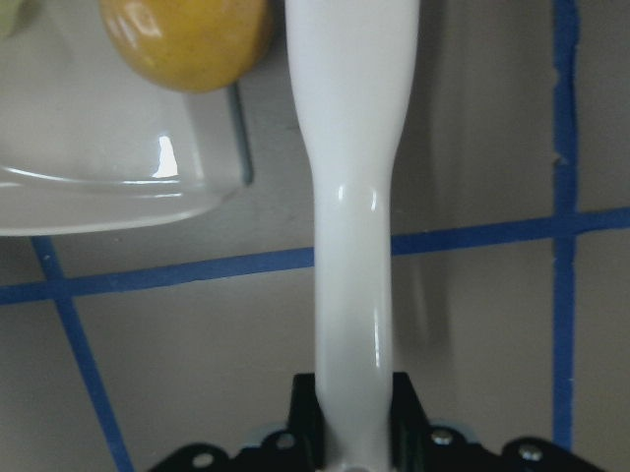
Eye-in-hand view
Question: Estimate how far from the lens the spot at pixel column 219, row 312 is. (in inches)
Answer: About 8.9 in

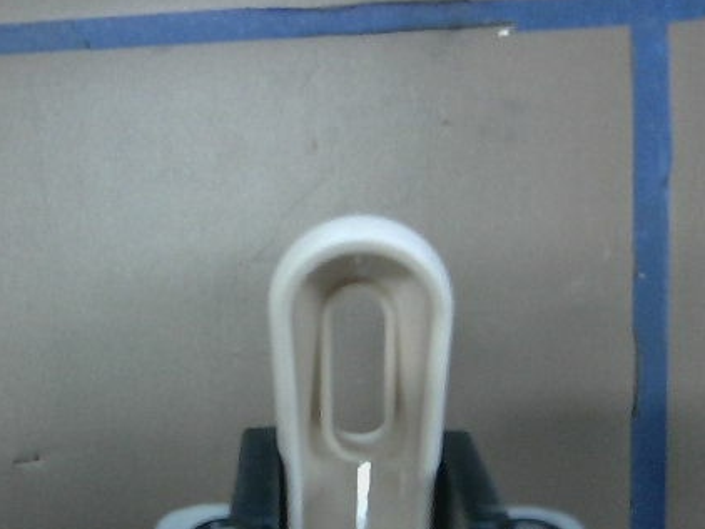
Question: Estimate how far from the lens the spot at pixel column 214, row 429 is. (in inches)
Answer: About 9.7 in

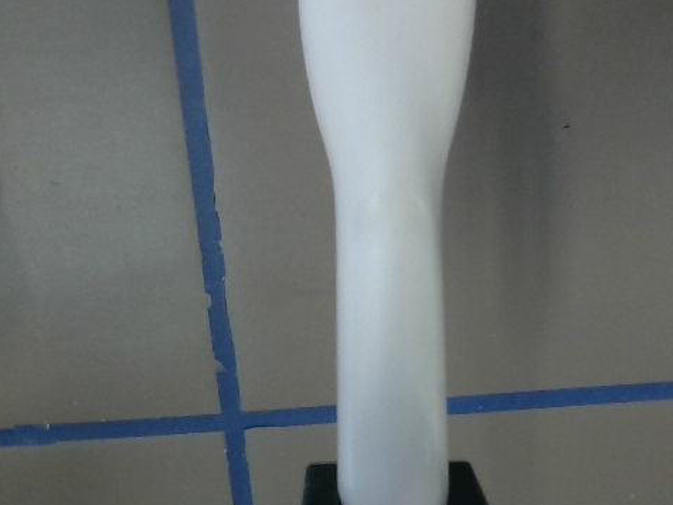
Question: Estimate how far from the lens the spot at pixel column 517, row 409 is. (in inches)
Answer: About 12.5 in

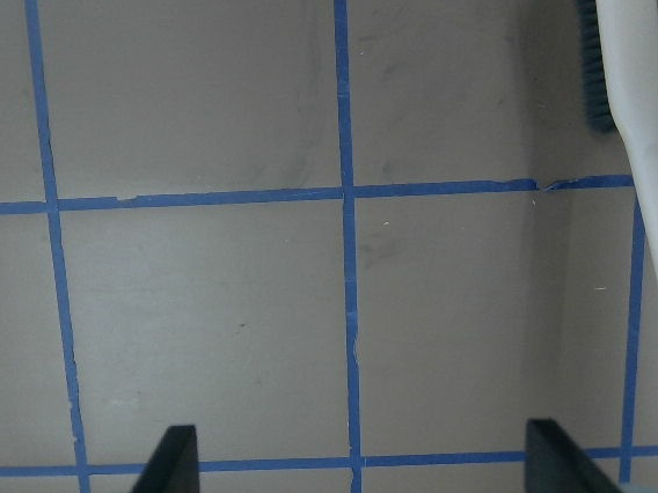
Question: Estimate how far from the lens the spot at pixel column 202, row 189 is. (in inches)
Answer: About 17.3 in

